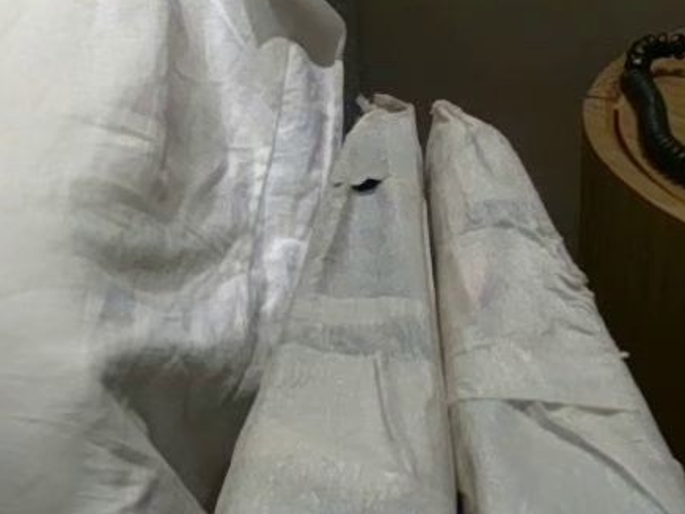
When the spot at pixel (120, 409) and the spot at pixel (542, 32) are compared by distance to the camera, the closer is the spot at pixel (120, 409).
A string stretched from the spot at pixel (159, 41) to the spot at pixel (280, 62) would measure 0.078 metres.
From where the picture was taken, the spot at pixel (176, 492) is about 0.365 metres away.
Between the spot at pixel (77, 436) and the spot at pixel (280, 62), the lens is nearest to the spot at pixel (77, 436).
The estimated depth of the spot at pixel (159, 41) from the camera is 0.457 metres.
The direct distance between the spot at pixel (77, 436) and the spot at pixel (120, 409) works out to 0.020 metres.
